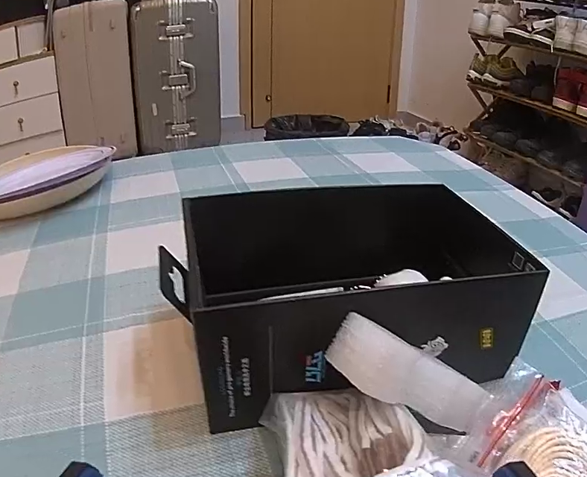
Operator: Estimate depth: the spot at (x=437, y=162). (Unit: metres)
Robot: about 0.608 metres
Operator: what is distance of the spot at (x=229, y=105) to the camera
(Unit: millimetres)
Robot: about 2373 millimetres
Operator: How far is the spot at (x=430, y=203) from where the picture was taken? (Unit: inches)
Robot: about 12.0 inches
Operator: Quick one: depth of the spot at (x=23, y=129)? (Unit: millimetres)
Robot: about 1608 millimetres
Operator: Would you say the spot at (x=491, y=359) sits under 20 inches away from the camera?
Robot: yes
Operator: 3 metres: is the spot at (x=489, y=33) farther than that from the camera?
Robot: no
